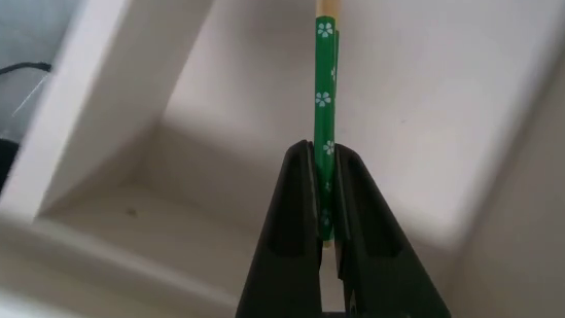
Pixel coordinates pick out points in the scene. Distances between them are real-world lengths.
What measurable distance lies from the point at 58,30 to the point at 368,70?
0.598m

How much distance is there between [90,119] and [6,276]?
0.093 metres

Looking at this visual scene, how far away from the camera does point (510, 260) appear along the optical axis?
0.272 meters

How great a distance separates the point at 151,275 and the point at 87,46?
13.3 centimetres

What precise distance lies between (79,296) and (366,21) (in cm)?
29.4

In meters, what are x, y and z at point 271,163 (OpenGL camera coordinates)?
(-0.010, -0.004, -0.317)

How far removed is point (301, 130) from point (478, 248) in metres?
0.204

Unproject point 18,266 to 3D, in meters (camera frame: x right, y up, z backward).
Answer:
(-0.123, -0.050, -0.161)

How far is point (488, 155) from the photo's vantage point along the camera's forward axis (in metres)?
0.318

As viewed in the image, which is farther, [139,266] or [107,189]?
[107,189]

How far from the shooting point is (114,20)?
200 mm

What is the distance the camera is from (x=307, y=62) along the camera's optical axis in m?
0.308

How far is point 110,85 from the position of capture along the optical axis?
0.215 m

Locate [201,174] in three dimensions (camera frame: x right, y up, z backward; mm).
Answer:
(-75, -14, -315)

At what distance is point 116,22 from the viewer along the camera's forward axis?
20.0 centimetres

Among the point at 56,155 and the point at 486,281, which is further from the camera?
the point at 486,281

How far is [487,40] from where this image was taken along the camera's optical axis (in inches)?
12.09

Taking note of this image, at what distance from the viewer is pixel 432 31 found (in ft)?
1.003

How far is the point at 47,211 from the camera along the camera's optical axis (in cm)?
19.0

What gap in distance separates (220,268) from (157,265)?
1.82 inches
